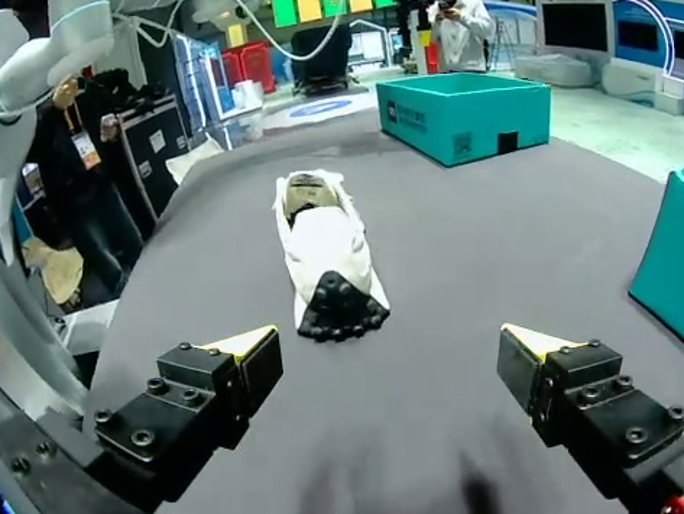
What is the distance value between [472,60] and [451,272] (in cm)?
208.2

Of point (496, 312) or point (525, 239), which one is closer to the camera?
point (496, 312)

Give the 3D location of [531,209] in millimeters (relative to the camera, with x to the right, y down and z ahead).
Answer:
(271, -64, 377)

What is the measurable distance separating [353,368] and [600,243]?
1.081 ft

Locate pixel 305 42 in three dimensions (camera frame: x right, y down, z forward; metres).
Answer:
(-0.924, -4.354, 5.212)

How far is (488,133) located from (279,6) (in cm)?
765.0

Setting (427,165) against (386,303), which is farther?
(427,165)

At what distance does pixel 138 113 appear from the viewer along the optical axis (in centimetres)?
171.0

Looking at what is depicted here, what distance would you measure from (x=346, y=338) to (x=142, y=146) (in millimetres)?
2302

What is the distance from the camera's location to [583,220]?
32.4 cm

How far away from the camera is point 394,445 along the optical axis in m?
0.188

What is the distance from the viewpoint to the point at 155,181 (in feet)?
6.529

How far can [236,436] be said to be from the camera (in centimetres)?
8.2

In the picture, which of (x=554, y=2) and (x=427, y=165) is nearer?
(x=427, y=165)

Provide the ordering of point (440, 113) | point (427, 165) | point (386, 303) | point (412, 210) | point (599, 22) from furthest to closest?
1. point (599, 22)
2. point (427, 165)
3. point (440, 113)
4. point (412, 210)
5. point (386, 303)

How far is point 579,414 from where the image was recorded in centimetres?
4.5

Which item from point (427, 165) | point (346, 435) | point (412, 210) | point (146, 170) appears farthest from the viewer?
point (146, 170)

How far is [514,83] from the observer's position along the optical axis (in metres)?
0.578

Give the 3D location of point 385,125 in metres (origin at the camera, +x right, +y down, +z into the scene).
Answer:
(0.112, -0.357, 0.773)

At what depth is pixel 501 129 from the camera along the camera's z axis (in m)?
0.511

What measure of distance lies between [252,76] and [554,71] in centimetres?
652.2

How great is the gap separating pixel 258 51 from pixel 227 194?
6626mm

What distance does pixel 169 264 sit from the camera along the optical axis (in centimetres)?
45.4
